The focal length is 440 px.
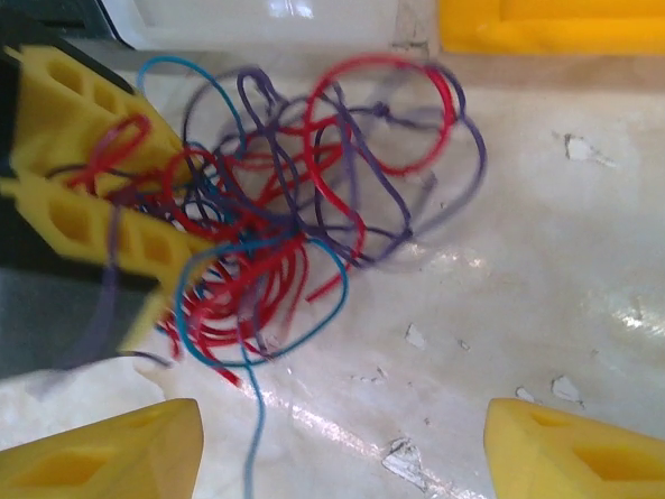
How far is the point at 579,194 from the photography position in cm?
13.2

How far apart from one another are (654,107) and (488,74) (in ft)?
0.16

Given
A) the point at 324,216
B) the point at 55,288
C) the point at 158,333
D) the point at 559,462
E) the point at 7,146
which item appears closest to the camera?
the point at 559,462

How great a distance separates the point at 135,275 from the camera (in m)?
0.11

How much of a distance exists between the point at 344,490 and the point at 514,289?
0.301 feet

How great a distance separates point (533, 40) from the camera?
0.381 feet

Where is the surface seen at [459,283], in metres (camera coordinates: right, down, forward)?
(0.042, 0.011, 0.144)

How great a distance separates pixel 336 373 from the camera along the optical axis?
0.522ft

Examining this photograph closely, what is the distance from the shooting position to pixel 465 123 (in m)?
0.15

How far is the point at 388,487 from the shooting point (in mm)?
149

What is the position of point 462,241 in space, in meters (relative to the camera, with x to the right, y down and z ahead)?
(0.043, -0.003, 0.145)

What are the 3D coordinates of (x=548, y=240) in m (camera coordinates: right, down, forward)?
(0.067, -0.003, 0.134)

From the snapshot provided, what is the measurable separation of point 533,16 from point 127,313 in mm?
125

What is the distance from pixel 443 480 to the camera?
14.2 centimetres

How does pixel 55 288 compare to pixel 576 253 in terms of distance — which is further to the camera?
pixel 576 253

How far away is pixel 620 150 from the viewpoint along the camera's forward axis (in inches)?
5.03

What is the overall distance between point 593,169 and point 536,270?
3.5cm

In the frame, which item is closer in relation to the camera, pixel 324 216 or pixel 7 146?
pixel 7 146

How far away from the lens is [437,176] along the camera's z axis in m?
0.15

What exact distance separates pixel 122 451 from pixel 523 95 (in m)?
0.14

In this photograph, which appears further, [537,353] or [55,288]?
[537,353]

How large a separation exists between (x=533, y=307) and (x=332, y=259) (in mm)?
69

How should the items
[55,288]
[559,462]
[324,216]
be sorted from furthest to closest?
[324,216], [55,288], [559,462]
